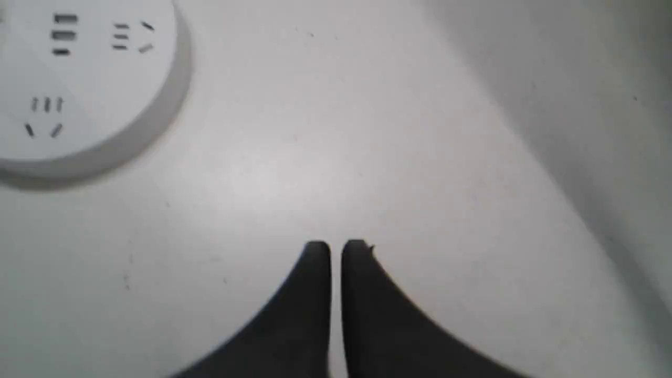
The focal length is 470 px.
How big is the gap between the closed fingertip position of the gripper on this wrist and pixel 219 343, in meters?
0.16

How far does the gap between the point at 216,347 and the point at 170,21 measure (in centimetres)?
18.3

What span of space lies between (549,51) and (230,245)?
9.42 inches

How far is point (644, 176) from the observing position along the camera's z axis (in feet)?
0.96

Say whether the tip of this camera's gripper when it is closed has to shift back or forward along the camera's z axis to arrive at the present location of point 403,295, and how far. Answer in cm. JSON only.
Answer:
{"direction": "back", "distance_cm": 3.4}

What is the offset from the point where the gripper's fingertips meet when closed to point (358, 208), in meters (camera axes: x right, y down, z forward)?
(0.015, -0.001, 0.157)

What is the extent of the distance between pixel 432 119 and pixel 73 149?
0.673 feet

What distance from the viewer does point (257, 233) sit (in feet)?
0.89

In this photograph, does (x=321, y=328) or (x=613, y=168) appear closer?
(x=321, y=328)

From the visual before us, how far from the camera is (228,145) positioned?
0.939ft

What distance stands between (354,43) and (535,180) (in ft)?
0.47

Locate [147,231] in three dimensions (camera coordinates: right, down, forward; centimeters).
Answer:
(-10.4, 4.0, 26.9)

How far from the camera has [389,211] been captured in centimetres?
28.0

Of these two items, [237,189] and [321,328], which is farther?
[237,189]

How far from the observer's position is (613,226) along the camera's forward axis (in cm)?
28.4

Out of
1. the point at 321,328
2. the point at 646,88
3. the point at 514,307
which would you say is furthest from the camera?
the point at 646,88

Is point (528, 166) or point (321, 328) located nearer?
point (321, 328)

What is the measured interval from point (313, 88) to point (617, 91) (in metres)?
0.20

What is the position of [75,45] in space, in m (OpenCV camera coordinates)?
(-0.142, -0.064, 0.265)

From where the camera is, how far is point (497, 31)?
31.8cm

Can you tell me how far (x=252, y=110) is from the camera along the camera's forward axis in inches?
11.54

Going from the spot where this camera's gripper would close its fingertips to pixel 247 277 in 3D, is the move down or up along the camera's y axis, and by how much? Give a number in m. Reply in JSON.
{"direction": "down", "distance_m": 0.036}

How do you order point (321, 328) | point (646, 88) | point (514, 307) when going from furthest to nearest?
point (646, 88) → point (514, 307) → point (321, 328)

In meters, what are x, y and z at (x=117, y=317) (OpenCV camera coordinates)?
(-0.114, 0.083, 0.255)

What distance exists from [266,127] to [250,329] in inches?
8.74

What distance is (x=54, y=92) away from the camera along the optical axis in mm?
257

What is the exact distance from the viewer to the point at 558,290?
27.1cm
